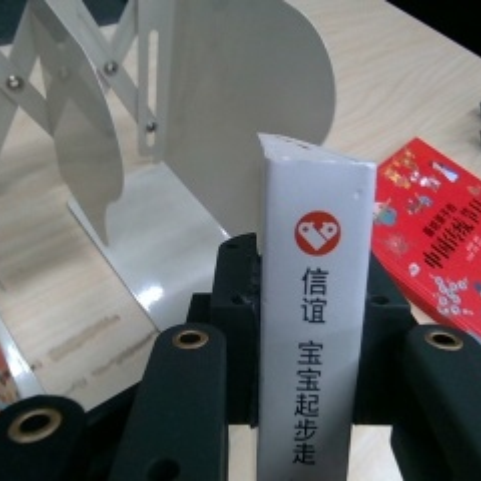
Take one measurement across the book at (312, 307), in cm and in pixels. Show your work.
Actual size ≈ 1.7 cm
Endpoints: (262, 307), (364, 309)
Size in pixels = √((364 - 262)² + (309 - 307)²) = 102 px
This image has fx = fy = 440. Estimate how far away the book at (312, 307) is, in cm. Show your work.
Depth = focal length × actual size / size in pixels = 440 × 1.7 / 102 = 7.3 cm
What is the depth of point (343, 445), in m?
0.081
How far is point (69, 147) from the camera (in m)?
0.258
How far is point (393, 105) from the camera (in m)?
0.498
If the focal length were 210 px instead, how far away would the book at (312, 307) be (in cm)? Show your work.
Depth = focal length × actual size / size in pixels = 210 × 1.7 / 102 = 3.5 cm
